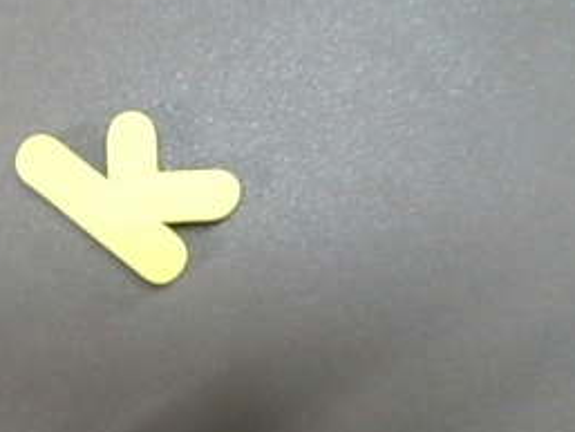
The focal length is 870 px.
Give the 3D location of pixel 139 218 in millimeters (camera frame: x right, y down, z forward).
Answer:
(-24, 0, 141)

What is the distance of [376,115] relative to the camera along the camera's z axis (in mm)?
151

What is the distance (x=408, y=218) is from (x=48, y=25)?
6.9cm

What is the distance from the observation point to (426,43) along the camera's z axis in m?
0.15

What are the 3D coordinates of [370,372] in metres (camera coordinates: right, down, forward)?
(0.014, 0.027, 0.149)

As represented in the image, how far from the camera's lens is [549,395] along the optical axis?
0.498 feet

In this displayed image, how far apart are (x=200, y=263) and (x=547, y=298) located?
0.06 meters

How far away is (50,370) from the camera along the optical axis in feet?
0.47

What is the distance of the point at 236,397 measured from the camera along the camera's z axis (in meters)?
0.15

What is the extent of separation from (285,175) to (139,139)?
0.083ft

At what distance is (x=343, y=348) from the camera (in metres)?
0.15

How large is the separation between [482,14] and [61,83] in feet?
0.23

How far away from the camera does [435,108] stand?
0.15 m

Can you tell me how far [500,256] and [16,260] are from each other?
0.268ft

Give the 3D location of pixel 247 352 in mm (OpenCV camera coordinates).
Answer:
(-7, 23, 147)

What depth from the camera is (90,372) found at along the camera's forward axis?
0.474 feet

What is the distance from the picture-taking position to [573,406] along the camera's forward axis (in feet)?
0.50
